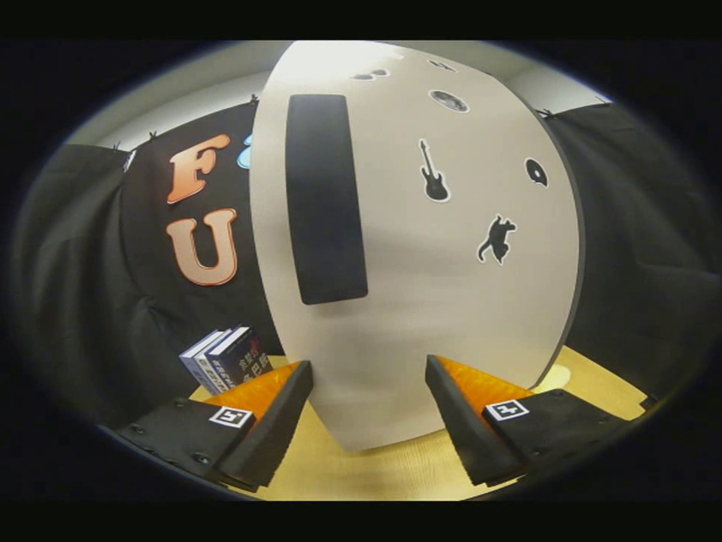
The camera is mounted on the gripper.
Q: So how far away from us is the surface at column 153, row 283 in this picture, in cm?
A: 73.8
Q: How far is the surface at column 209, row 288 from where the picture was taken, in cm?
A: 76.4
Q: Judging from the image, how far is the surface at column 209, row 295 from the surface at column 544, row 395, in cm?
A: 93.9
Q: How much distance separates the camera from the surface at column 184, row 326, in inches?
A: 30.6
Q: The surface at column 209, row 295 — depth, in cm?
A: 76.7
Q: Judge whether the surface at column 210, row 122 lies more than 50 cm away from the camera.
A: Yes.
